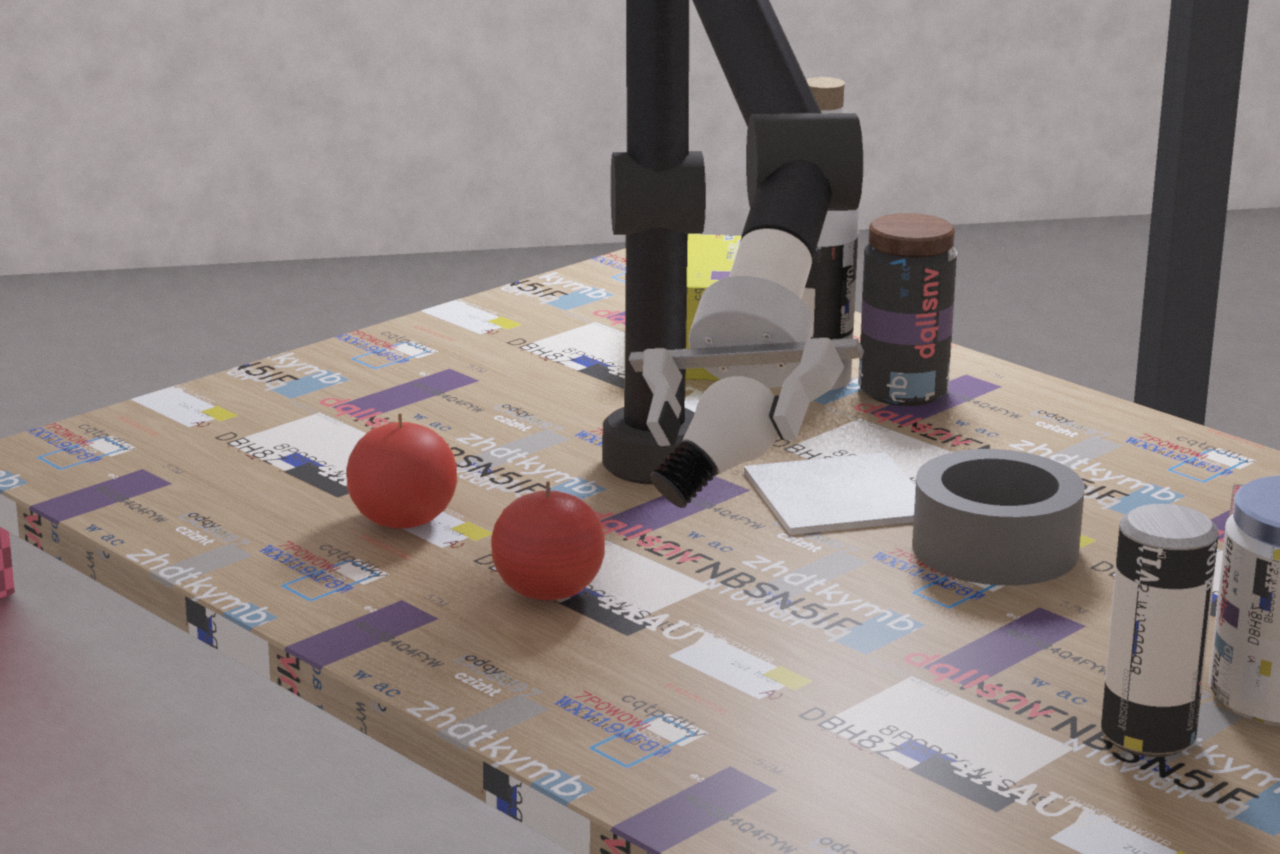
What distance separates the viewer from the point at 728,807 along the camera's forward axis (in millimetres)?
1337

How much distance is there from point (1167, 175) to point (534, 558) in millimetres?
1938

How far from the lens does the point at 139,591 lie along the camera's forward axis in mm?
1606

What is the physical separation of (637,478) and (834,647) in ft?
0.87

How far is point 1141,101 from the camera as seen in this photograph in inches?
175.54

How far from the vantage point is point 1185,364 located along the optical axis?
3406 mm

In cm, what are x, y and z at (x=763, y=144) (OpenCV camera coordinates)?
(6.9, -15.8, 140.0)

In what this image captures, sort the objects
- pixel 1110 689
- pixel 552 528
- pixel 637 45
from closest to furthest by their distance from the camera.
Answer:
pixel 1110 689
pixel 552 528
pixel 637 45

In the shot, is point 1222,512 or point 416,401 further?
point 416,401

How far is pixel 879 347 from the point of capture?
185.0 centimetres

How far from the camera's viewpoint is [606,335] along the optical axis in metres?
2.00

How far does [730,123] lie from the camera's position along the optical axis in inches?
170.17

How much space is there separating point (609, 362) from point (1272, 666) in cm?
68.2

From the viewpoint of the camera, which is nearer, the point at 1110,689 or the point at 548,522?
the point at 1110,689

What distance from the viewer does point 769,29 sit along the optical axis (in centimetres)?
147.2

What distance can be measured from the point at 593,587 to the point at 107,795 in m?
1.23

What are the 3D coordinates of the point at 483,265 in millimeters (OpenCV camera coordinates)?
(-265, -274, 4244)
